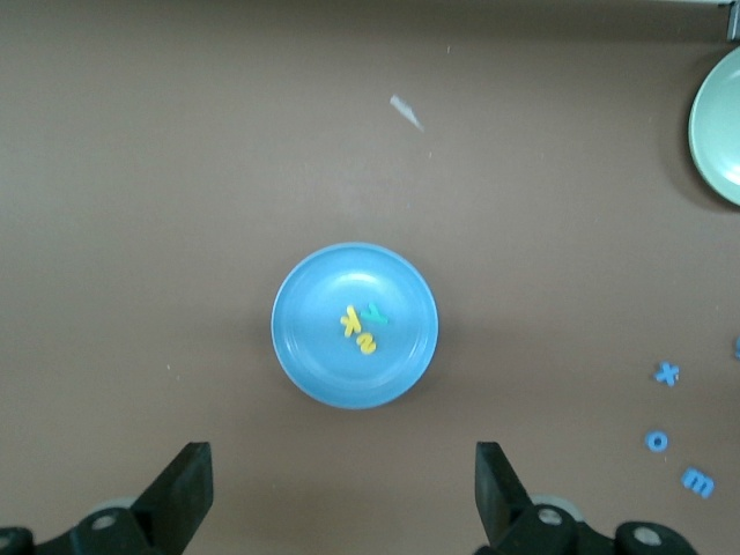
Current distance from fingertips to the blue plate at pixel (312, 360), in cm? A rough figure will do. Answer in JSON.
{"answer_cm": 39}
